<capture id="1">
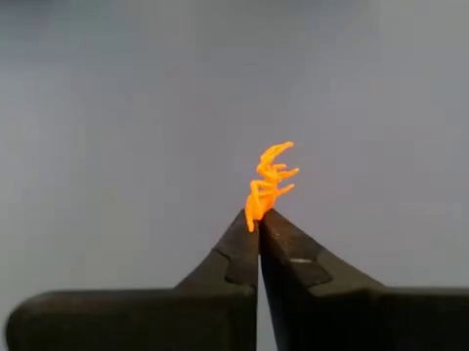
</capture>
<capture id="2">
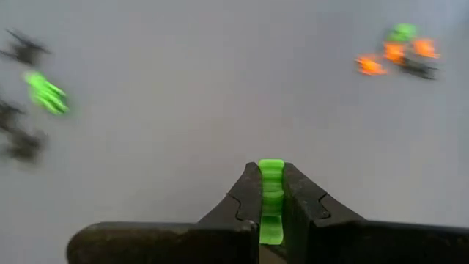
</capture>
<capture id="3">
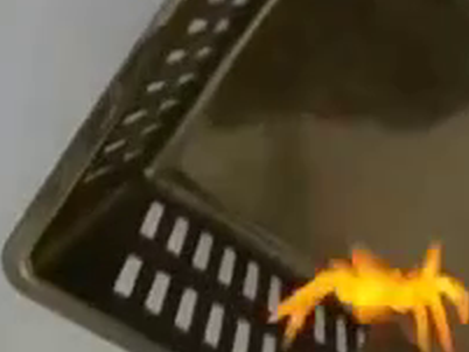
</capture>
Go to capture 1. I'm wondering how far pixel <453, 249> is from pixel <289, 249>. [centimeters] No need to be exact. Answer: 11 centimetres
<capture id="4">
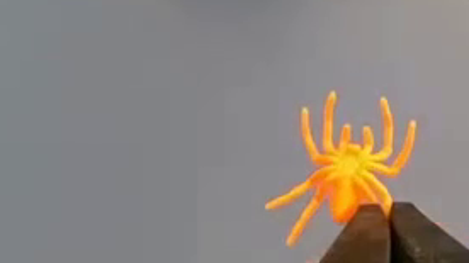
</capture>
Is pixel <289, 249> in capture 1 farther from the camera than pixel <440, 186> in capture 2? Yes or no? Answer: no
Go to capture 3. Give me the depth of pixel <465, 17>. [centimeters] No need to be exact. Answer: 17 centimetres
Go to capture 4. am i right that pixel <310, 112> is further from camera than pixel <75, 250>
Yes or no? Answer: yes
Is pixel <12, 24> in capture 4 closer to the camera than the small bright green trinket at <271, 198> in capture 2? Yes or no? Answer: no
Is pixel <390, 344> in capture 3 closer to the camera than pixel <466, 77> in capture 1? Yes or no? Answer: yes
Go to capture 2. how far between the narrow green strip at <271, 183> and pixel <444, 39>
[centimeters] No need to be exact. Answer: 38 centimetres
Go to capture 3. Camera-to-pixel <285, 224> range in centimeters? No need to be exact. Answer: 18 centimetres
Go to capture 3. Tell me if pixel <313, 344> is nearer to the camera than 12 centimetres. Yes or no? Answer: no
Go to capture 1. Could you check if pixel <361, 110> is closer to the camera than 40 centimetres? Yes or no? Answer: yes
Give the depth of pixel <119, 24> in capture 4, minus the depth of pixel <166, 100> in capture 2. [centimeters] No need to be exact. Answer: 5 centimetres
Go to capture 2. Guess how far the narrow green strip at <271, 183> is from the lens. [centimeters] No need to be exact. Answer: 9 centimetres
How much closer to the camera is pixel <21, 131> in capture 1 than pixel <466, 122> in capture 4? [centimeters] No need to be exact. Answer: 13 centimetres
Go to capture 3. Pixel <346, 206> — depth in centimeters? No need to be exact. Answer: 18 centimetres
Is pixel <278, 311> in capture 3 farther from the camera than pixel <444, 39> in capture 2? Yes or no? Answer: no
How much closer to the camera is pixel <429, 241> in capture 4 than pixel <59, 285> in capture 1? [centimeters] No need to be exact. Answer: 6 centimetres
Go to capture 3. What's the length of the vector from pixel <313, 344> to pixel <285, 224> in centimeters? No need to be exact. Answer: 3 centimetres
